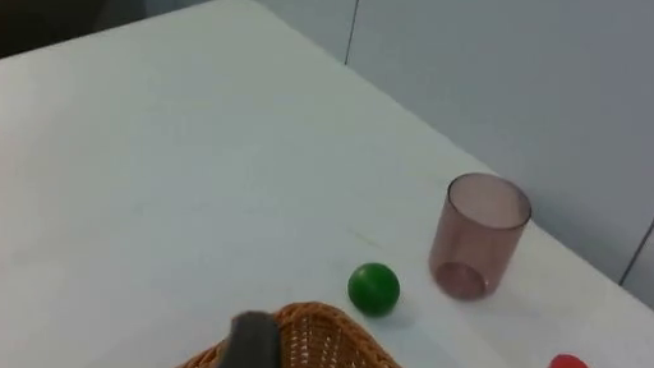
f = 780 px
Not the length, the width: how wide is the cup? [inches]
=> 2.6
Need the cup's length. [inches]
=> 4.4
